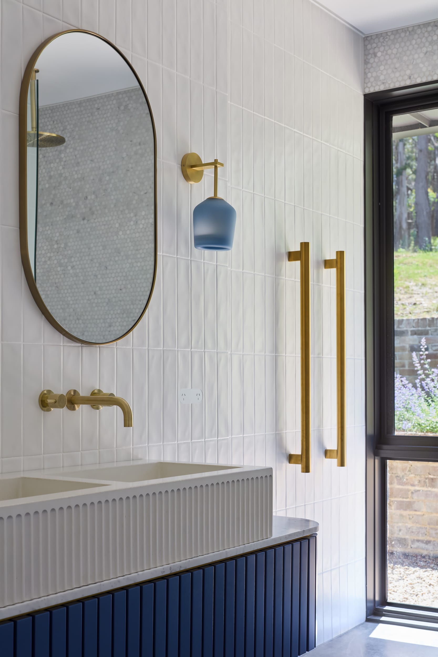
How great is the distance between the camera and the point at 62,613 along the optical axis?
116cm

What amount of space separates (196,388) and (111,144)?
28.7 inches

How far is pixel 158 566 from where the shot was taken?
4.56ft

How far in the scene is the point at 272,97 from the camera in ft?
8.68

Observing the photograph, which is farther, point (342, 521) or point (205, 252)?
point (342, 521)

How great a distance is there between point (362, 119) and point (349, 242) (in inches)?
23.6

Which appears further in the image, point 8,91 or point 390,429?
point 390,429

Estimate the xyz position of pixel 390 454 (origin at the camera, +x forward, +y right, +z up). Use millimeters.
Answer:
(3215, 756, -556)

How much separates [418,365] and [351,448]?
50 cm

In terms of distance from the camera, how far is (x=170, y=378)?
205 cm

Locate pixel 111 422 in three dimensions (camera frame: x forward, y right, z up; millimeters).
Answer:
(1840, -273, -239)

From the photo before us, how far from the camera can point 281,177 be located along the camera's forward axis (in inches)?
106

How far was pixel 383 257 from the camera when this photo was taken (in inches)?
132

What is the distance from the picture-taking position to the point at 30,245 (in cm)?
164

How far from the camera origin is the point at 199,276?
2.18 m

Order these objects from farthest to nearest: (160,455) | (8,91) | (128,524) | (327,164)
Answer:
1. (327,164)
2. (160,455)
3. (8,91)
4. (128,524)

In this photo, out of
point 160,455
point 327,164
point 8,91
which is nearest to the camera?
point 8,91

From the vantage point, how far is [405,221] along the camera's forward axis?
10.9 feet

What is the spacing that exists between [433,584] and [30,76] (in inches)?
102

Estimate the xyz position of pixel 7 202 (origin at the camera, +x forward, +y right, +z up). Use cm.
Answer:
(160, -46, 28)

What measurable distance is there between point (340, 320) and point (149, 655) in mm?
1763

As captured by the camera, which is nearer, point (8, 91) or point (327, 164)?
point (8, 91)

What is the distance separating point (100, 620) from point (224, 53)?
177cm
